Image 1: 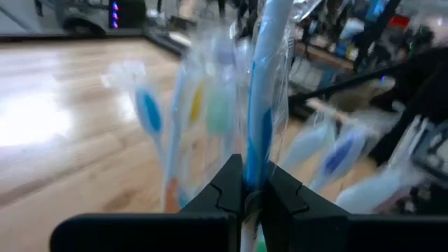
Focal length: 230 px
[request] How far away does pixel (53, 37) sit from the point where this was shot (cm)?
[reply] 53.9 centimeters.
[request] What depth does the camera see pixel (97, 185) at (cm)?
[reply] 25.5 centimeters.
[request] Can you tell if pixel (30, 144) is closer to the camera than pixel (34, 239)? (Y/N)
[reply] N.
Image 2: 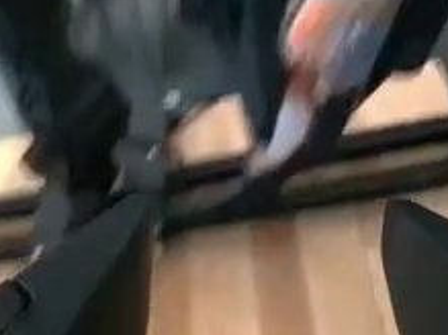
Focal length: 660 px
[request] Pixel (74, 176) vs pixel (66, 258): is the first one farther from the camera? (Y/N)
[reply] Y.
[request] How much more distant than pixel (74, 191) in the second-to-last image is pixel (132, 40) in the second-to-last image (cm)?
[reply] 44.8 centimeters.
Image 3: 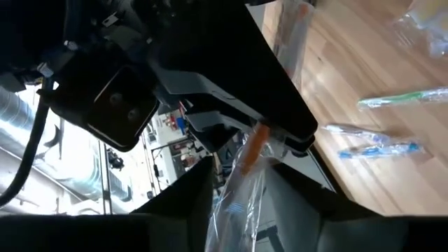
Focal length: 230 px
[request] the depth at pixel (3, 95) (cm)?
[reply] 203.2 centimeters.
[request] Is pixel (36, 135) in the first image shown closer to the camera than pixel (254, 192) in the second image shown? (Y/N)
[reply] Y.
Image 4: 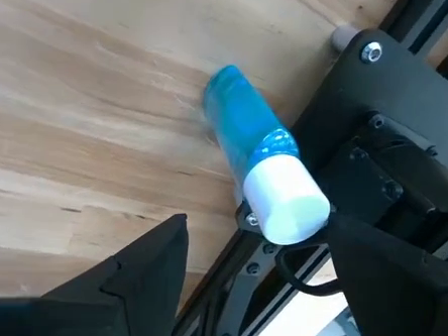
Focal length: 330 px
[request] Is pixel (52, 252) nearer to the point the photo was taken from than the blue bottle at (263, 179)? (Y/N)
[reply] N.
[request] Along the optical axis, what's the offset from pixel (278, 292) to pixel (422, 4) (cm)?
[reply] -11.0 centimeters.
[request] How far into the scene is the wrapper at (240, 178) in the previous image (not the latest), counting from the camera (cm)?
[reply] 10.3 centimeters.
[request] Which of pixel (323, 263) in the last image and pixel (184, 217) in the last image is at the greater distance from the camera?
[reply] Pixel (323, 263) in the last image.
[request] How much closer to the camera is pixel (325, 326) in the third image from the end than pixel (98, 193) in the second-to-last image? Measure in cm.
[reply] 271.8 centimeters.
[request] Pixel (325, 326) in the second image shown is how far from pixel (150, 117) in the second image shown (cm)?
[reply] 29.9 centimeters.
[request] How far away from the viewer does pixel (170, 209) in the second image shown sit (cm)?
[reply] 61.8 centimeters.
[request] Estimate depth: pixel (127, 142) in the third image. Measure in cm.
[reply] 15.4 centimeters.
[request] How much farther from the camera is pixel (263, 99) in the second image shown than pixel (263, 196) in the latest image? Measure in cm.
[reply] 4.7 centimeters.
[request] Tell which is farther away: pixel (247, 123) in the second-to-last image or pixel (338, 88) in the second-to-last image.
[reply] Pixel (338, 88) in the second-to-last image.
